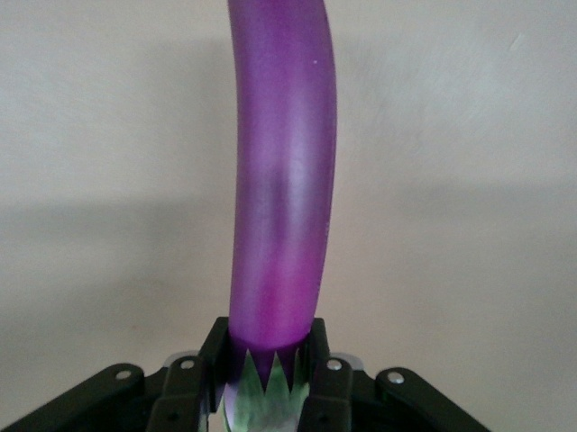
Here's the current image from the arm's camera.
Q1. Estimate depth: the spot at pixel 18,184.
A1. Estimated at 0.271 m.

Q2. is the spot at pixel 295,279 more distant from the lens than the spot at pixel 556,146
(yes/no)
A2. No.

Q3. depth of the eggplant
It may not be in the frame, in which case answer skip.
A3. The camera is 0.118 m from the eggplant.

